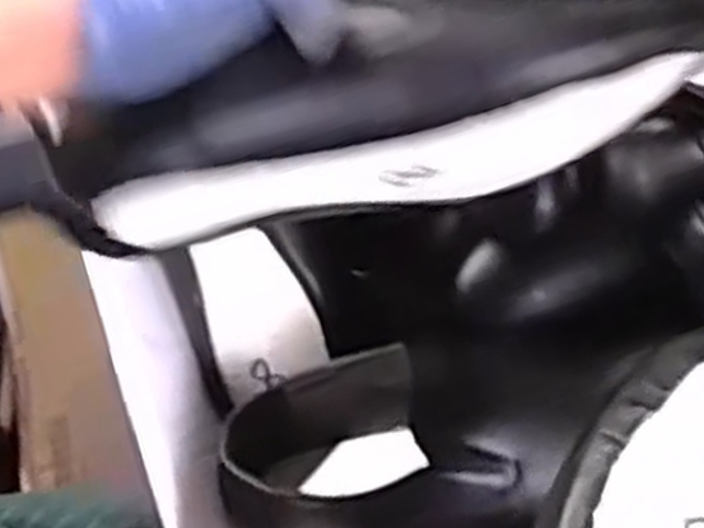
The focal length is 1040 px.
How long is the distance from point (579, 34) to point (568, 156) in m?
0.064

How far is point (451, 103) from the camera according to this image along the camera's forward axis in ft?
1.439

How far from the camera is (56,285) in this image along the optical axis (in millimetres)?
988

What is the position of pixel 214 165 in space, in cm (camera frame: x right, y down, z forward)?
(-5.6, -4.2, 44.4)

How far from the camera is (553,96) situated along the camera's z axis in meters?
0.433

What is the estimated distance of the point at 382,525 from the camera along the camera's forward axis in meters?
0.579

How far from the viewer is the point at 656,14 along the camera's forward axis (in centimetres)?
43.9

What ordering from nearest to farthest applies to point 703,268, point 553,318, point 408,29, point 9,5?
1. point 9,5
2. point 408,29
3. point 703,268
4. point 553,318

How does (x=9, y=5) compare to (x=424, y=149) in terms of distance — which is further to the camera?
(x=424, y=149)

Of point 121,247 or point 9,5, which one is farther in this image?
point 121,247

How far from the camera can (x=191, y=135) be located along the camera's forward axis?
1.429 ft

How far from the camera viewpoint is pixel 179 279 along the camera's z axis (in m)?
0.654

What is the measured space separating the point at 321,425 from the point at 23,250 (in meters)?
0.429

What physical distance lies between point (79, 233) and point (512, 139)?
18.8 centimetres

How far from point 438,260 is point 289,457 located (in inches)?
5.87

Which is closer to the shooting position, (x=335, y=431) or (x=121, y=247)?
(x=121, y=247)

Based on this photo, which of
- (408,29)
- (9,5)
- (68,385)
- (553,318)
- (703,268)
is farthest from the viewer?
(68,385)

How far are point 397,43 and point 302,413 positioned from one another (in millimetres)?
278

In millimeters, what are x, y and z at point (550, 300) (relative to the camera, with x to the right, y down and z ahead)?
(121, 22, 634)

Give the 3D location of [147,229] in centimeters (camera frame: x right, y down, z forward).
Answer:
(-8.6, -1.6, 46.6)

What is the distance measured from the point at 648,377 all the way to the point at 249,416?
0.286 m

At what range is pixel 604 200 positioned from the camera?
0.610 meters

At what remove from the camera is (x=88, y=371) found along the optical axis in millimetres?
1021
